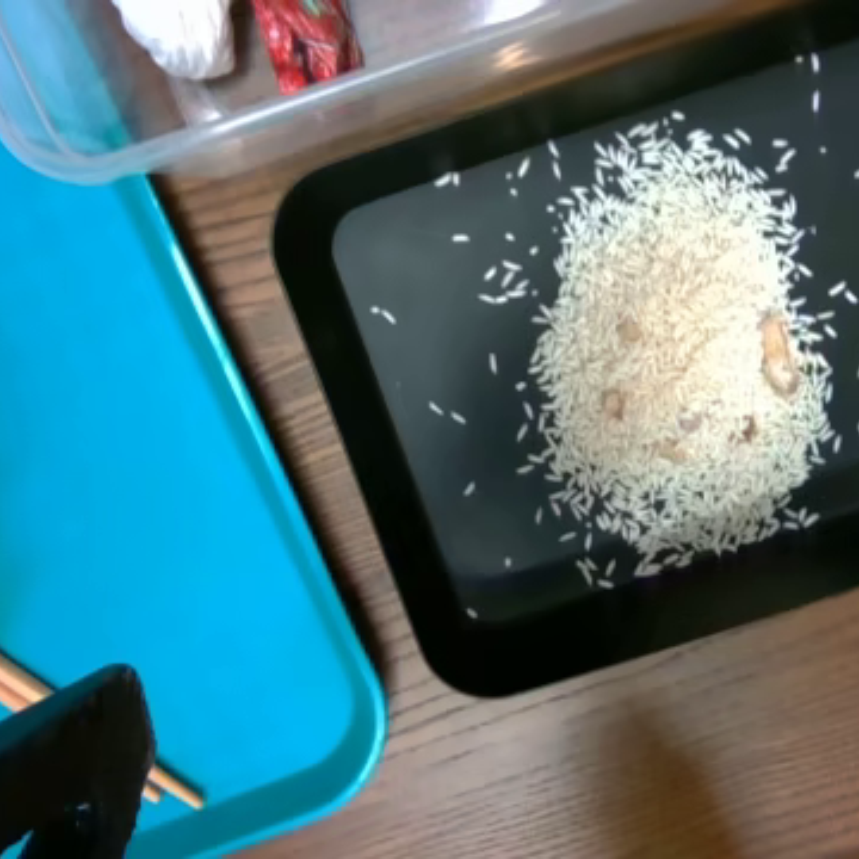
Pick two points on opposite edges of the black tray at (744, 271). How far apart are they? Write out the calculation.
Physical span ≈ 19.7 cm
Opposite edges: (673, 49), (845, 588)
Span in pixels = sqrt((845 - 673)^2 + (588 - 49)^2) = 566 px
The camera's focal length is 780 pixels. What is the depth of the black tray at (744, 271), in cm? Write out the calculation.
Depth = focal length * physical span / span in pixels = 780 * 19.7 / 566 = 27.1 cm
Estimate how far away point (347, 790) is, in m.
0.298
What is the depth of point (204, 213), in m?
0.276
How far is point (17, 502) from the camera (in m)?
0.291
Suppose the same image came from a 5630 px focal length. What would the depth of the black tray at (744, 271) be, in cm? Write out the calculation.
Depth = focal length * physical span / span in pixels = 5630 * 19.7 / 566 = 196.0 cm
